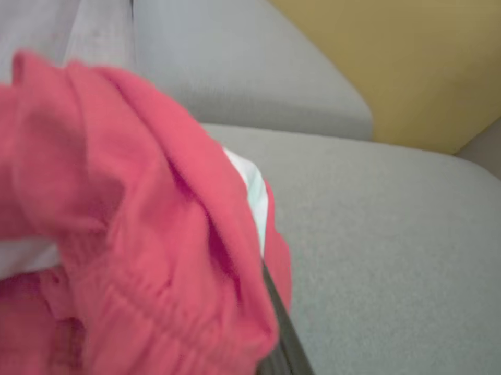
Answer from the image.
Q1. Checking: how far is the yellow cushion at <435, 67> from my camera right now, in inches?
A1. Depth: 25.5 in.

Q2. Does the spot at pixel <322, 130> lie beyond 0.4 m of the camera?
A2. yes

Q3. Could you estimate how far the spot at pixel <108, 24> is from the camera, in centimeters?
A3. Roughly 125.3 cm from the viewpoint.

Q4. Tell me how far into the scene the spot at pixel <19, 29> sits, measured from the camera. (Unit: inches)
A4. Looks like 37.0 in.

